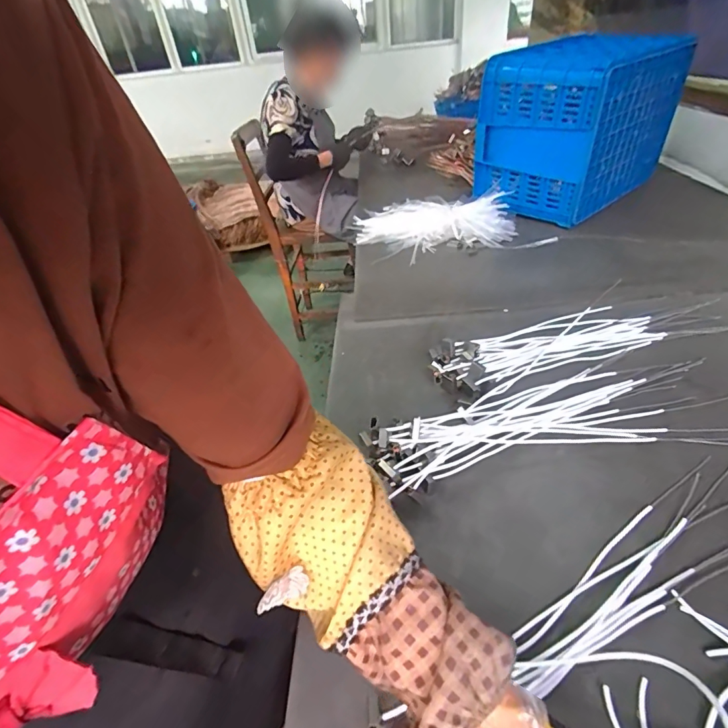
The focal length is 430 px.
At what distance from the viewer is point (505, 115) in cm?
129.3

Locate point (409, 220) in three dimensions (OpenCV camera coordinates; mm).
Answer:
(140, -439, 1341)

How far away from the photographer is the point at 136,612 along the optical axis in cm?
32.2

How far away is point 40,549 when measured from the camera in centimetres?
17.2

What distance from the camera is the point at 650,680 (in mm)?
436

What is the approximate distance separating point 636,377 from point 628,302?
0.286m

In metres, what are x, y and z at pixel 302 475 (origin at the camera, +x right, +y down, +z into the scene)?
(-0.040, 0.073, 0.284)

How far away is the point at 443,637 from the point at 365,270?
1.021m

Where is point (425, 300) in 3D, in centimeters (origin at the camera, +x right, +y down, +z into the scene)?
(15.0, -15.4, 106.4)

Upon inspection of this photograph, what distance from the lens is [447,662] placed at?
0.251 metres

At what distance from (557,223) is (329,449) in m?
1.292

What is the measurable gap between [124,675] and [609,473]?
2.005 feet

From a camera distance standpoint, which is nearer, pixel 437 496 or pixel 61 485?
pixel 61 485

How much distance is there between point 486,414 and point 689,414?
1.076ft

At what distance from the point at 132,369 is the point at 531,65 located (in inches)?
54.61

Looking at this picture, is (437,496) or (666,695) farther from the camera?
(437,496)

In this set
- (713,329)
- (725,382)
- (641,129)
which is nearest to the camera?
(725,382)

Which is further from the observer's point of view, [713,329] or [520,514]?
[713,329]

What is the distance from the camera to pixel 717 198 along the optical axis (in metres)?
1.492

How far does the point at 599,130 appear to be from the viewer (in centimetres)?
115.5

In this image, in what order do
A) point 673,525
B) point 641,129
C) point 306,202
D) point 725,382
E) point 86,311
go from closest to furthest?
point 86,311
point 673,525
point 725,382
point 641,129
point 306,202

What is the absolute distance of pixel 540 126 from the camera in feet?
4.031

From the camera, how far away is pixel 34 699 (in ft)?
0.653
